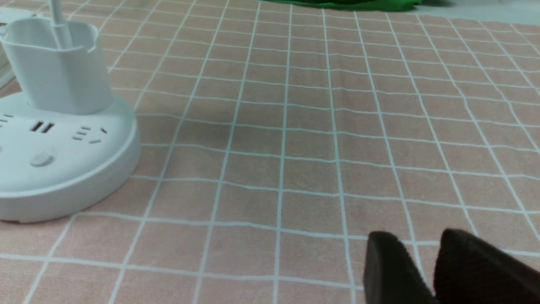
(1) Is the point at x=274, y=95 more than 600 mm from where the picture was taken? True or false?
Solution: false
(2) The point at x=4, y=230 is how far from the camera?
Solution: 257 mm
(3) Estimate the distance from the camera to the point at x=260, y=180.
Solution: 310 mm
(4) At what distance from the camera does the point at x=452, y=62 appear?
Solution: 484 mm
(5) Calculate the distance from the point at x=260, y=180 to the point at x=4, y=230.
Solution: 180 mm
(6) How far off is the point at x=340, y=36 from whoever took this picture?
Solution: 518 mm
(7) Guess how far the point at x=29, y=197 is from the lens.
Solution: 249 mm
